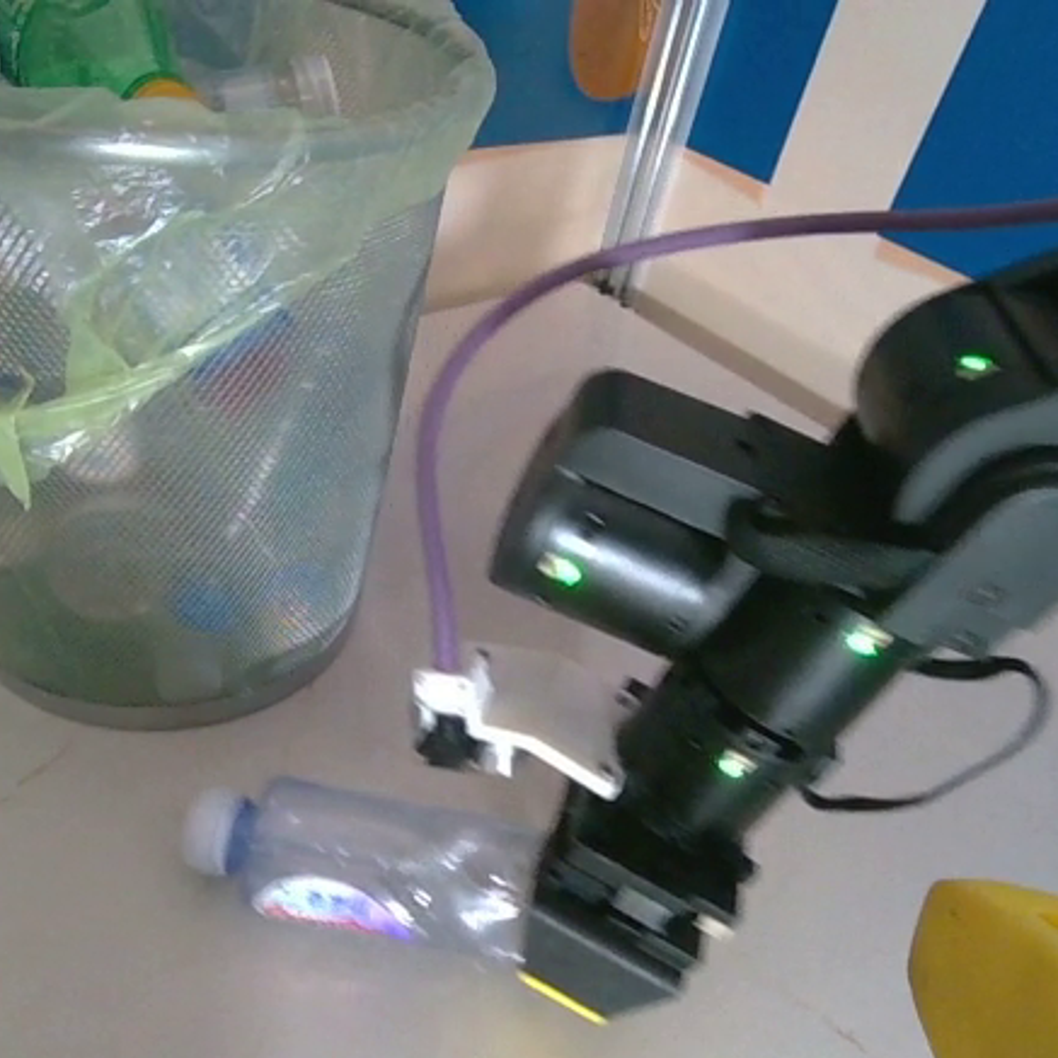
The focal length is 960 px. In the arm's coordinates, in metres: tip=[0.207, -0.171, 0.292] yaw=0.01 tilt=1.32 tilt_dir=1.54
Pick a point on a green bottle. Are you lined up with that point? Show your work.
Green bottle: pixel (115, 47)
Spot straight below the gripper: below the image
Gap right in the image ≈ -0.117 m
Gap up in the image ≈ 0.332 m
Image right, in the arm's axes = (cos(yaw), sin(yaw)) = (cos(0.01), sin(0.01)) = (1.000, 0.010)
Image up, in the arm's axes = (-sin(yaw), cos(yaw)) = (-0.010, 1.000)
Move = gap right × image right + gap up × image up = -0.117 × (1.000, 0.010) + 0.332 × (-0.010, 1.000) = (-0.120, 0.331) m
New position = tip + move = (0.207, -0.171) + (-0.120, 0.331) = (0.087, 0.160) m
Length of the move = √((-0.120)² + 0.331²) = 0.352 m
Lined up (within 0.02 m)? 0.352 ≥ 0.02, so no
